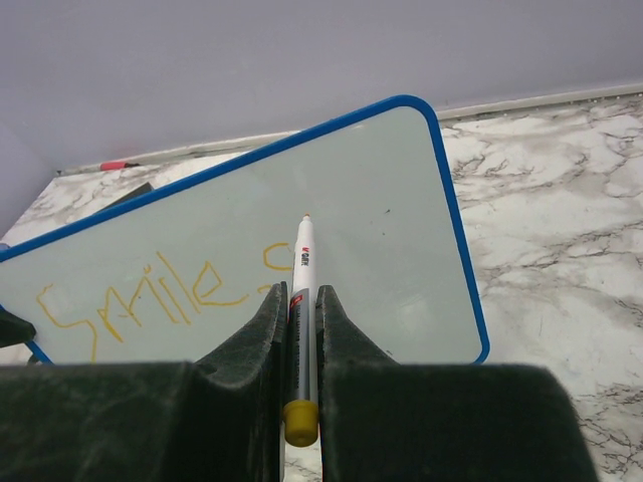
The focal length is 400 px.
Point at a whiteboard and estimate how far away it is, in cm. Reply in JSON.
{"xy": [151, 280], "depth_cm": 25.2}
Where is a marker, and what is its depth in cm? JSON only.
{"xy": [299, 411], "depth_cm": 8.9}
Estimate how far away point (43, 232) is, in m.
0.653
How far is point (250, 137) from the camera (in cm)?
65.8
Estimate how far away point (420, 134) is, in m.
0.226
